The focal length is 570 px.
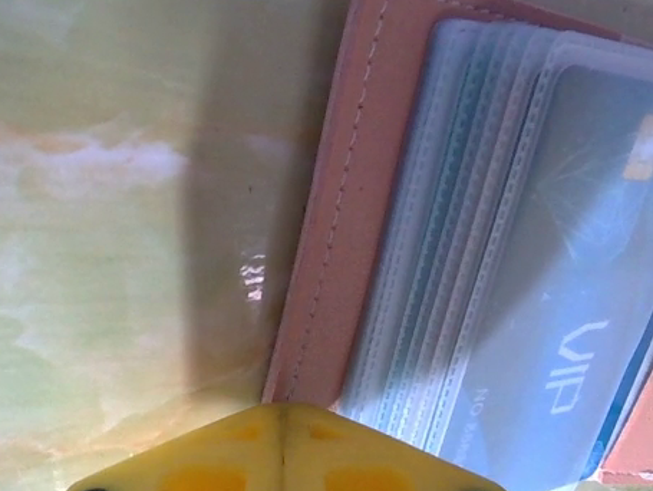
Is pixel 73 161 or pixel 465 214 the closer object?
pixel 73 161

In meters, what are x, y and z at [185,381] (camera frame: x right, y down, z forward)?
(-0.022, 0.021, 0.086)

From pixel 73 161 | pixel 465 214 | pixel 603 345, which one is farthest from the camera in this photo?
pixel 603 345

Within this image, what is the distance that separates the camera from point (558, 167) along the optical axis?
8.8 cm

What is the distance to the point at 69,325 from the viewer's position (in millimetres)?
72

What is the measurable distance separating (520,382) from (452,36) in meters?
0.063

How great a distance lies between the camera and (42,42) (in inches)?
2.27

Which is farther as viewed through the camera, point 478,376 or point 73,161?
point 478,376

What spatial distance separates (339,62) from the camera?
0.250ft

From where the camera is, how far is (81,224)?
0.068 meters

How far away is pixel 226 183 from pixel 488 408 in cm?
6.3

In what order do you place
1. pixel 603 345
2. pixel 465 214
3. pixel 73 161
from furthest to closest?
pixel 603 345, pixel 465 214, pixel 73 161

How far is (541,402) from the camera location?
112mm

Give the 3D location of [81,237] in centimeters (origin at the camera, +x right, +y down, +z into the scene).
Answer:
(-3.1, -0.1, 6.8)

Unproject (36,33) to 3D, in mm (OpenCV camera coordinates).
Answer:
(-31, -23, 57)

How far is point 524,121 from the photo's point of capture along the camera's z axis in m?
0.081

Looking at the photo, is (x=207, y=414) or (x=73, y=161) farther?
(x=207, y=414)

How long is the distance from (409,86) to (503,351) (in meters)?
0.048

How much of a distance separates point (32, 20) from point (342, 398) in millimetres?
73

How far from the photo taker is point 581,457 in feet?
0.426

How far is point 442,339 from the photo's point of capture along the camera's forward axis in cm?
9.4

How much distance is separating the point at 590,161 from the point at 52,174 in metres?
0.078
